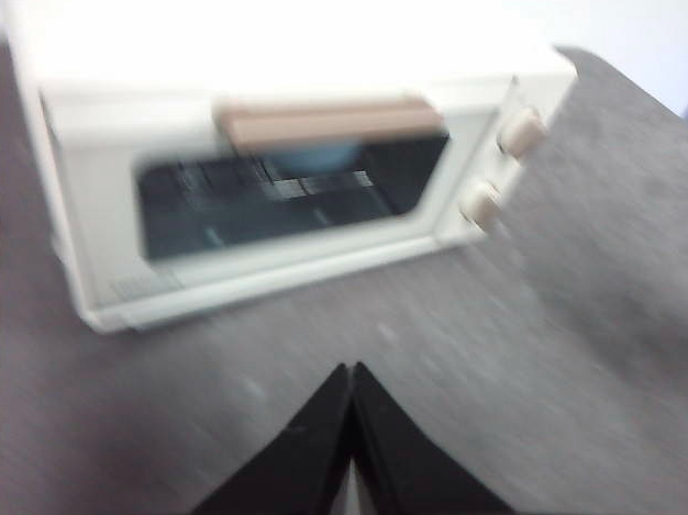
Give the range difference of the surface at (611, 175) relative to the surface at (628, 435).
Options: 0.063 m | 0.299 m | 0.105 m | 0.177 m
Answer:
0.299 m
Is the separation between the surface at (512, 299) and the camera under 0.2 m?
Options: No | Yes
Answer:
No
What's the depth to the surface at (229, 302)?
Options: 0.209 m | 0.413 m | 0.818 m | 0.105 m
Answer:
0.413 m
Judging from the image, how far is the surface at (146, 348) from the surface at (466, 48)?
Options: 0.653 m | 1.350 m | 0.153 m | 0.316 m
Answer:
0.316 m
